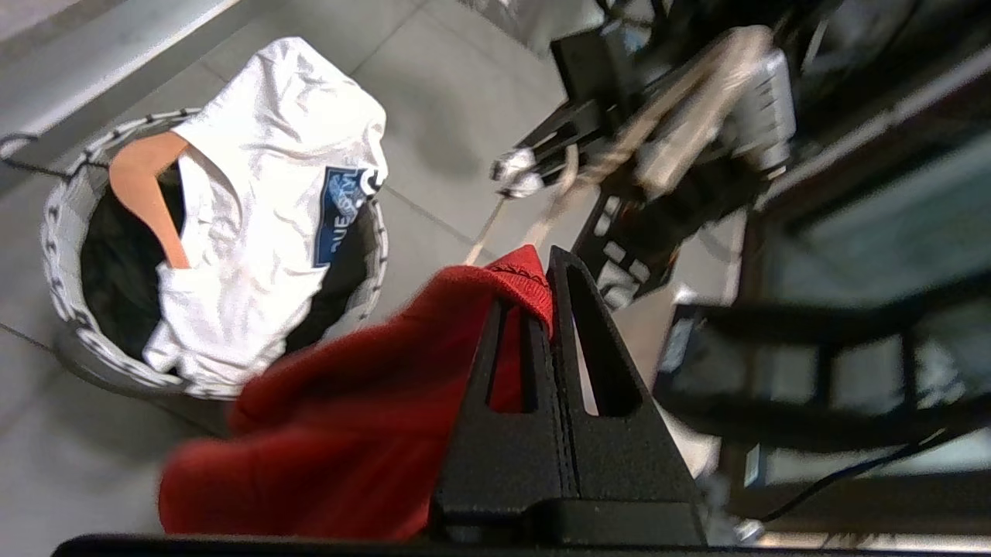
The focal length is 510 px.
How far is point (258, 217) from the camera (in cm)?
63.3
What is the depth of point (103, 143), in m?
0.59
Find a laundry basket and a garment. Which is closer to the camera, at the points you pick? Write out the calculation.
Laundry basket: at (94, 358), depth ≈ 48.5 cm
Garment: at (283, 169), depth ≈ 64.5 cm
Depths: 48.5 < 64.5
Closer: laundry basket
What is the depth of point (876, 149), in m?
1.70
